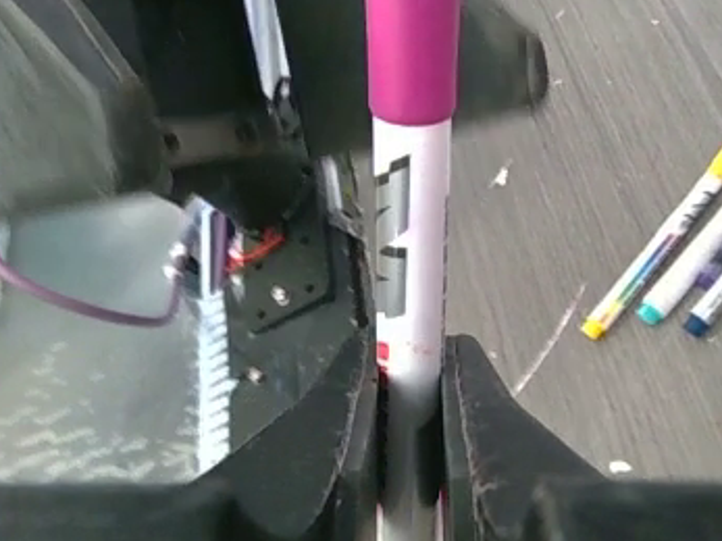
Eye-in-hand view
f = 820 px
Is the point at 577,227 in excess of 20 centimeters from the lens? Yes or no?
yes
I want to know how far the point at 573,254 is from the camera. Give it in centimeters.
42.7 centimeters
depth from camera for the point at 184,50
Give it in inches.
7.5 inches
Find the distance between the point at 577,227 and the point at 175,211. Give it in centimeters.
36.2 centimeters
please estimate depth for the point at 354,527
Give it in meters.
0.077 meters
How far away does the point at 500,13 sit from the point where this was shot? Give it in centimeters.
13.3 centimeters
